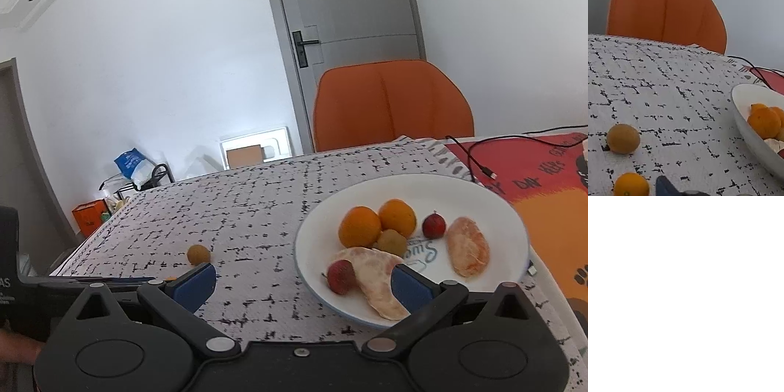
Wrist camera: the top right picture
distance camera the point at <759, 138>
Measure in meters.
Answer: 0.234 meters.
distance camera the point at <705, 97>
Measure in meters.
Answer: 0.355 meters.
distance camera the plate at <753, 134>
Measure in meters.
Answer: 0.242 meters.
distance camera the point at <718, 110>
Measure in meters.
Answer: 0.339 meters.
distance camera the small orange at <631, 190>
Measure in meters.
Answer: 0.148 meters.
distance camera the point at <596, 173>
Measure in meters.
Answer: 0.168 meters.
